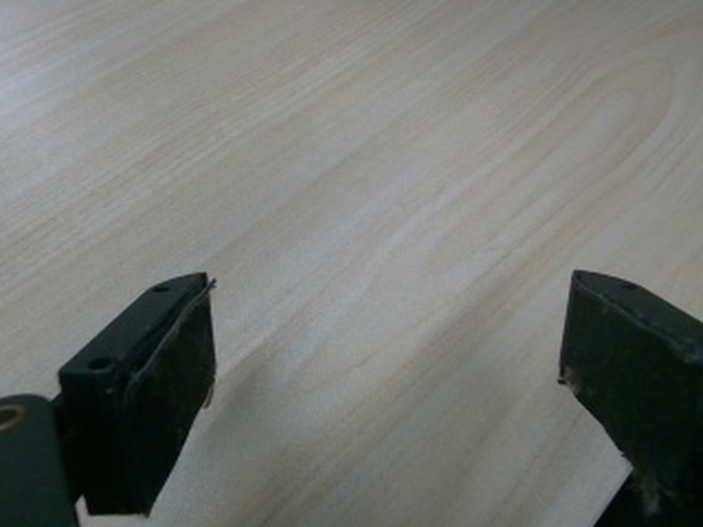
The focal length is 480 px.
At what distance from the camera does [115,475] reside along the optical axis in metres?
0.064

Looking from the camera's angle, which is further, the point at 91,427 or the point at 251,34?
the point at 251,34

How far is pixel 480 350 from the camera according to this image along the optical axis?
0.401 ft

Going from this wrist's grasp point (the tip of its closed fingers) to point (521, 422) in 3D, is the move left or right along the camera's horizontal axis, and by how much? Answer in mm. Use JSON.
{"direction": "right", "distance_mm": 31}

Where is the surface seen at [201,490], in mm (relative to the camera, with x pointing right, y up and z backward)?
(-34, -51, -106)

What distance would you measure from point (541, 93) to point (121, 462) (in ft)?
0.536

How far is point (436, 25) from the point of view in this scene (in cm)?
17.8

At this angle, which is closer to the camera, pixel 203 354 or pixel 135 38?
pixel 203 354

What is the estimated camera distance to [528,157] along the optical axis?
0.496 ft

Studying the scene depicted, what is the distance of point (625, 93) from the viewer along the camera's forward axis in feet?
0.542

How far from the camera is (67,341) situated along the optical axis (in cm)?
12.0

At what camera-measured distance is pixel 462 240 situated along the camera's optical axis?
5.37 inches

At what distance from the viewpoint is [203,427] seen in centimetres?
11.2

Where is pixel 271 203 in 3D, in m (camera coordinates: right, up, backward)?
(-0.024, 0.018, -0.140)

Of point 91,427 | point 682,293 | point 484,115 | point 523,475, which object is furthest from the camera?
point 484,115

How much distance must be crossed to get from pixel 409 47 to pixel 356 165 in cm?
5.8

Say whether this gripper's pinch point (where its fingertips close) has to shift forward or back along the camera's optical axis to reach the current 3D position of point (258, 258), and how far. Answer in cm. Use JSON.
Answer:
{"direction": "forward", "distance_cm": 1.9}

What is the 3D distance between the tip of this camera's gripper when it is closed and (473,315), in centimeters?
2.7

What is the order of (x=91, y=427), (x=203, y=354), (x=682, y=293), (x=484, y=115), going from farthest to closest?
(x=484, y=115)
(x=682, y=293)
(x=203, y=354)
(x=91, y=427)

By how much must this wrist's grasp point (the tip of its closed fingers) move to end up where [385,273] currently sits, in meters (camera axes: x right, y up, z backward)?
(0.000, 0.005, -0.018)

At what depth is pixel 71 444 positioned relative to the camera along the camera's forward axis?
0.062m

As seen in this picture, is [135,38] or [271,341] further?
[135,38]

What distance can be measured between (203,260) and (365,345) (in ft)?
0.166

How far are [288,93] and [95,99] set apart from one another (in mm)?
64

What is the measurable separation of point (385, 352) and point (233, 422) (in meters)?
0.040

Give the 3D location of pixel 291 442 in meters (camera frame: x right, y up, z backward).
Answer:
(-0.014, -0.042, -0.111)

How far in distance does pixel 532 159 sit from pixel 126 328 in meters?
0.128
